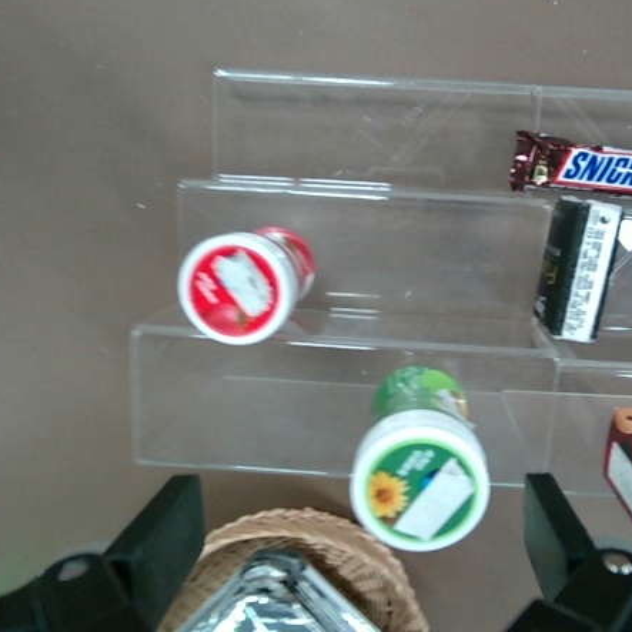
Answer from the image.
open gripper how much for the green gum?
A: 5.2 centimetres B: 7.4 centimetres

A

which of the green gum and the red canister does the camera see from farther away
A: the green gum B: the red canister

B

